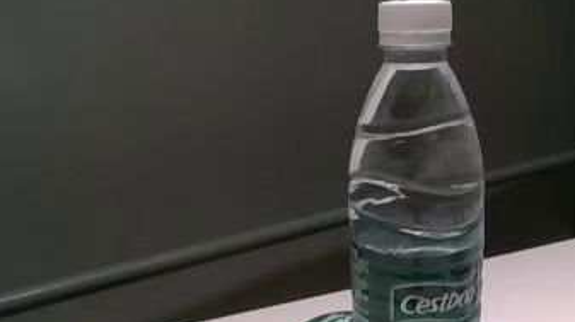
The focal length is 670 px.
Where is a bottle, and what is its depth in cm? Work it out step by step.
Position in the image: (415, 159)
Edge pixels: (352, 239), (482, 239)
Size in pixels = 482 − 352 = 130 px
True size ≈ 5.8 cm
Depth = focal length × true size ÷ size in pixels = 670 × 5.8 ÷ 130 = 29.9 cm
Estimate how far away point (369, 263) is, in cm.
29.8
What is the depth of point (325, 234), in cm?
107.8
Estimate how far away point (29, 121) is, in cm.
77.4
